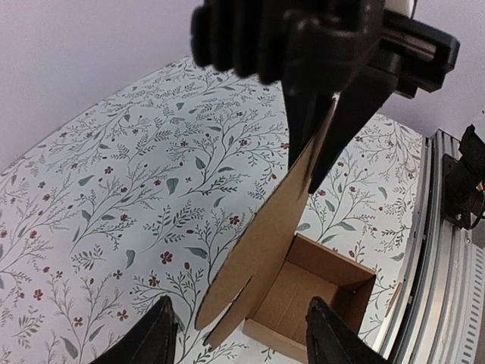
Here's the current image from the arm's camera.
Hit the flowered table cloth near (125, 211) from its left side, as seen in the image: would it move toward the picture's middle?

yes

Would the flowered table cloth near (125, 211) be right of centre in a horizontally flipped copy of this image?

yes

